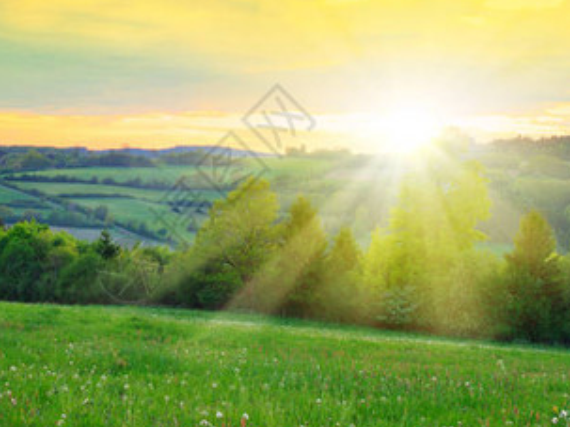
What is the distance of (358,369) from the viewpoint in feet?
45.4

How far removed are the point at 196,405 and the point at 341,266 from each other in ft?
212

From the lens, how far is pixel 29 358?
11.8 meters

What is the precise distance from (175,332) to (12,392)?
43.5 ft

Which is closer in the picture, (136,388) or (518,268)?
(136,388)

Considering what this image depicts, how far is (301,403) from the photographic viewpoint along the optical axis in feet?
29.8

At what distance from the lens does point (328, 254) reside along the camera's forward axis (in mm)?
71904

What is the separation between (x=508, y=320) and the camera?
2462 inches

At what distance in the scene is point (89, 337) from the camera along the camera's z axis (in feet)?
56.3

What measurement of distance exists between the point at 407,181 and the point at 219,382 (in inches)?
2298

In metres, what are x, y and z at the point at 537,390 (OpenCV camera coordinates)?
(4.48, 3.19, 12.38)

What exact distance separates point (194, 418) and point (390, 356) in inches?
507

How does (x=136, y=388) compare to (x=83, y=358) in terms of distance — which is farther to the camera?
(x=83, y=358)

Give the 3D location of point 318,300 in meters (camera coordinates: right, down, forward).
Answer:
(3.33, 9.20, 69.64)

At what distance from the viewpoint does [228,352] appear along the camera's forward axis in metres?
15.9

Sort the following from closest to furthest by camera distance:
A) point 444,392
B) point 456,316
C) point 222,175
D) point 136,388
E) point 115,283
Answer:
point 136,388
point 444,392
point 222,175
point 456,316
point 115,283

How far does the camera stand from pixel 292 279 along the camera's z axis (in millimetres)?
68526

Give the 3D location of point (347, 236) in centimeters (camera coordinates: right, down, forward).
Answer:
(685, 259, 7561)

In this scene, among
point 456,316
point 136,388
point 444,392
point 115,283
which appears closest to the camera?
point 136,388

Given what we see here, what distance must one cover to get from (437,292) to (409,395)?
53.2 meters

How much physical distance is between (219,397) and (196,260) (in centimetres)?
6020

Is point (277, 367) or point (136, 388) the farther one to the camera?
point (277, 367)

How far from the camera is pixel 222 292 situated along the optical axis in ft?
221
